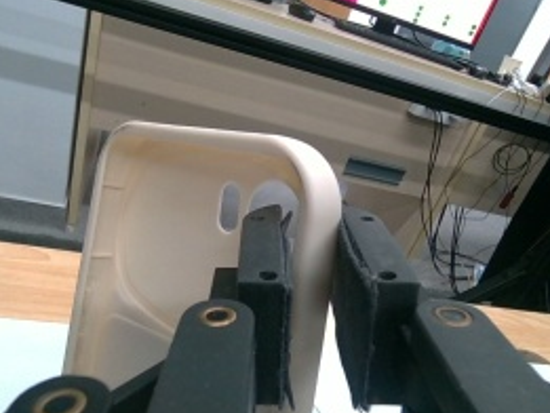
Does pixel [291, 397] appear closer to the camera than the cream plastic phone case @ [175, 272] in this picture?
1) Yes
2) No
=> 1
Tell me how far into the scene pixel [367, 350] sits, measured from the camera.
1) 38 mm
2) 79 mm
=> 2
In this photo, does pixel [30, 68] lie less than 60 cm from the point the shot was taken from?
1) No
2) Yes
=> 1
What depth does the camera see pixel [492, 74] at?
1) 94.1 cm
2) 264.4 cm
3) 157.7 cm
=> 3
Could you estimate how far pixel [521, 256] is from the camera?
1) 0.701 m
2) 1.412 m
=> 2
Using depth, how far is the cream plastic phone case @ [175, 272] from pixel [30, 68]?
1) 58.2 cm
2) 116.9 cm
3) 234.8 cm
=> 2
